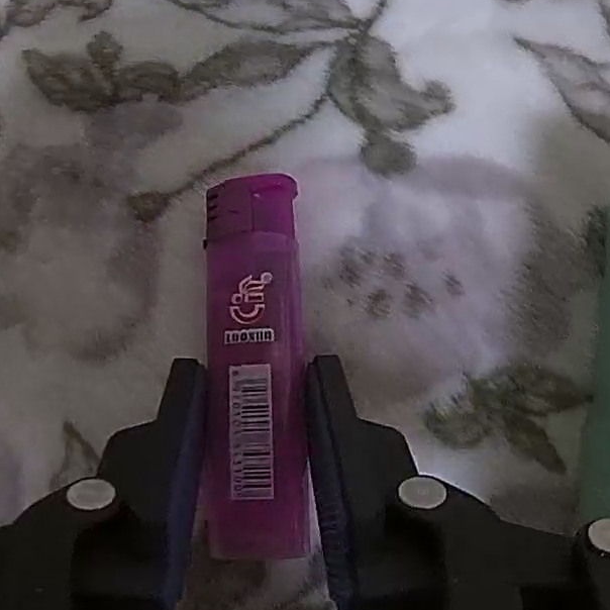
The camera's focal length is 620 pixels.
how wide the purple lighter near (255, 471) is?
[A] 5.4 inches
[B] 1.4 inches
[C] 0.7 inches
[D] 2.8 inches
C
